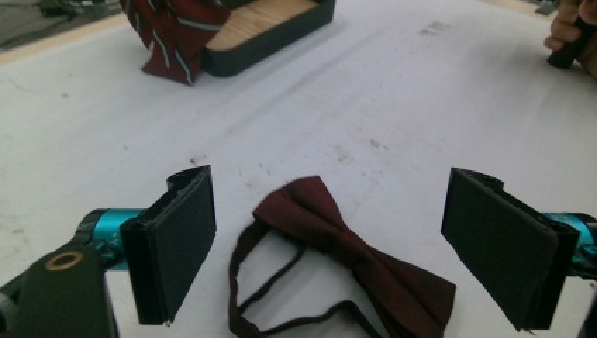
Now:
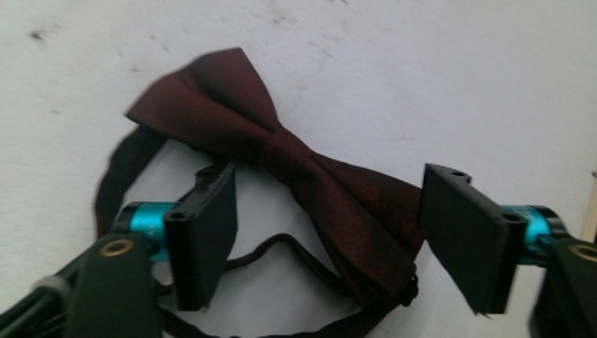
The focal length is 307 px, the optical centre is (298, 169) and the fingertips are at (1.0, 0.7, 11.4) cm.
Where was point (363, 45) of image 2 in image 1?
[400, 177]
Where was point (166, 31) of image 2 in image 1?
[270, 162]
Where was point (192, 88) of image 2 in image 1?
[289, 199]
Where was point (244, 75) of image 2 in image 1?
[321, 193]
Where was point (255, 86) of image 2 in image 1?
[328, 201]
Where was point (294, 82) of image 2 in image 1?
[352, 200]
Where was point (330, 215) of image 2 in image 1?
[383, 288]
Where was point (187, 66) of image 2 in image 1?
[286, 186]
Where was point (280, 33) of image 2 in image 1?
[343, 167]
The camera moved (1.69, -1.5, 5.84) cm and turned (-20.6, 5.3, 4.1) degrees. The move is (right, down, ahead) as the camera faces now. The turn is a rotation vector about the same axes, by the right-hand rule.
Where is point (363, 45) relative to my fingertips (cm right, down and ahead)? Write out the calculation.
Same point in image 1: (400, 177)
Lens distortion: small, but the shift is too small to rely on once the turn is undone
Depth by eye ≈ 16.1 cm
Right of the camera = (x − centre x) × depth / focal length = (363 − 298) × 16.1 / 307 = 3.4 cm
Down from the camera = (y − centre y) × depth / focal length = (45 − 169) × 16.1 / 307 = -6.5 cm
From the fingertips = (right, down, depth) − fingertips = (3.4, -6.5, 16.1) − (1.0, 0.7, 11.4) = (2.4, -7.2, 4.7) cm
Between the fingers? no
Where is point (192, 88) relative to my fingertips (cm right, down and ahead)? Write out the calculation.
Same point in image 1: (289, 199)
Lens distortion: small
Corrected for the turn = (289, 199) rotated by (20.6, -5.3, -4.1) degrees = (258, 88)
Parallax in x = 258 − 192 = 66 px
Pixels from centre = 258 − 298 = -40 px
Depth = (focal length × move right − pixels from centre × move ahead) / parallax = (307 × 1.69 − (-40) × 5.84) / 66 = (518.83 − (-233.6)) / 66 = 752.43 / 66 = 11.4 cm
Right of the camera = (x − centre x) × depth / focal length = (192 − 298) × 11.4 / 307 = -3.9 cm
Down from the camera = (y − centre y) × depth / focal length = (88 − 169) × 11.4 / 307 = -3.0 cm
From the fingertips = (right, down, depth) − fingertips = (-3.9, -3.0, 11.4) − (1.0, 0.7, 11.4) = (-4.9, -3.7, 0.0) cm
Between the fingers? no
